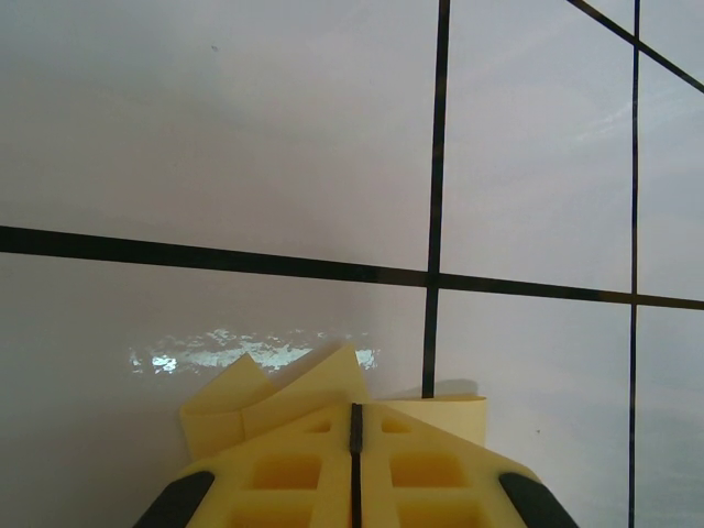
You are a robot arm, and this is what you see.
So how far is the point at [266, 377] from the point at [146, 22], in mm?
~70mm
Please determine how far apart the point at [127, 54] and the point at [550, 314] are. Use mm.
~128mm
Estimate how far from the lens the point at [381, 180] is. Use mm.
~103mm
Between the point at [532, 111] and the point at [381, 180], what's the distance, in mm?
~64mm
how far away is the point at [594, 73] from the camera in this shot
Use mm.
~152mm
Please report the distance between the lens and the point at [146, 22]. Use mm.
~77mm
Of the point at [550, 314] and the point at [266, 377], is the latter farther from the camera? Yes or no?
No
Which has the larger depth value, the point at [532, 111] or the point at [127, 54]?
The point at [532, 111]
